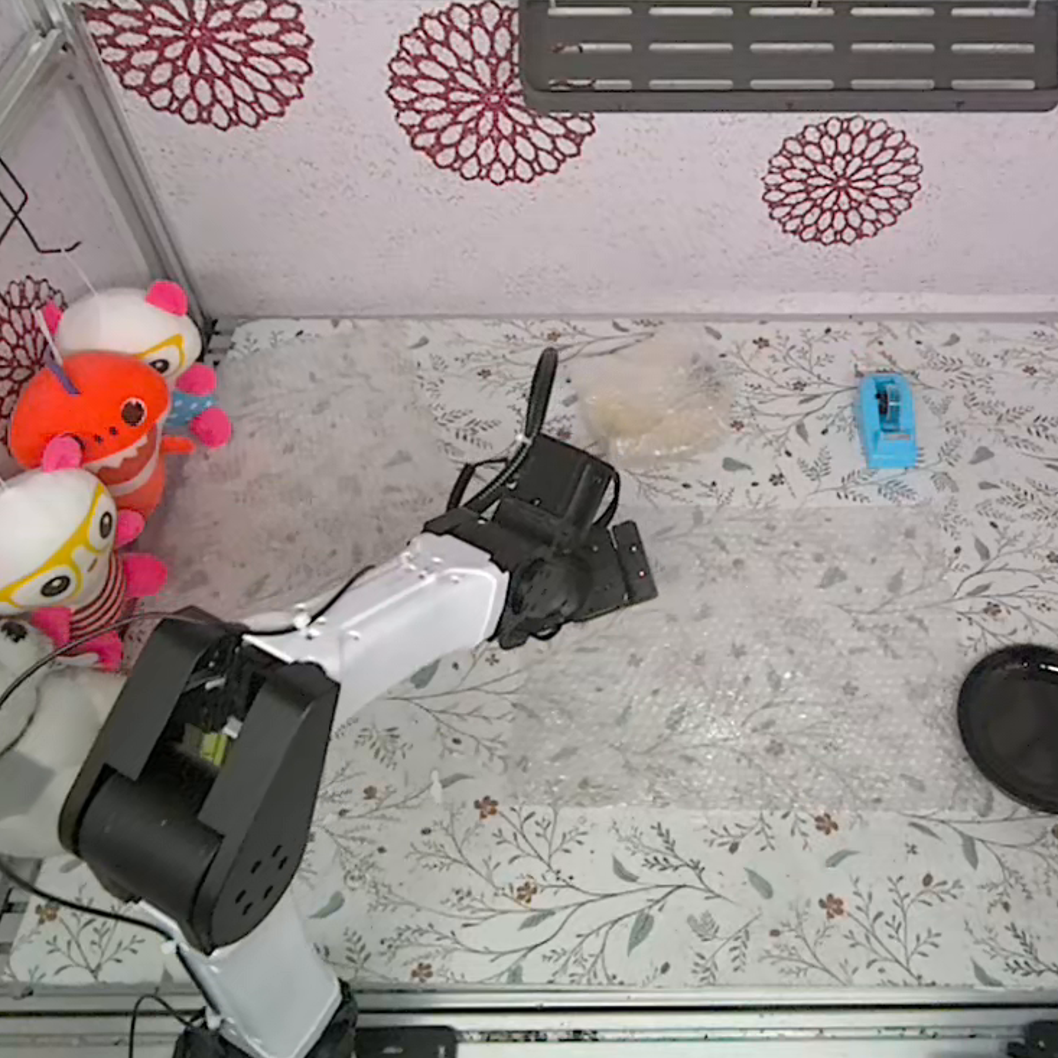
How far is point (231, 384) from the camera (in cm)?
118.5
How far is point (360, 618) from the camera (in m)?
0.557
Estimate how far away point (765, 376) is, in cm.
119.2
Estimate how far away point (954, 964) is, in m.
0.812
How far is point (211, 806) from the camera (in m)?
0.469
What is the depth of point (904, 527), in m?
1.062
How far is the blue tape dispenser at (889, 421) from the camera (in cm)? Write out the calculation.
Endpoints: (889, 368), (889, 474)
Real size ≈ 11.0 cm
Size in pixels = 474 - 368 = 106 px
Focal length ≈ 1070 px
Depth = focal length * real size / size in pixels = 1070 * 11.0 / 106 = 111.0 cm
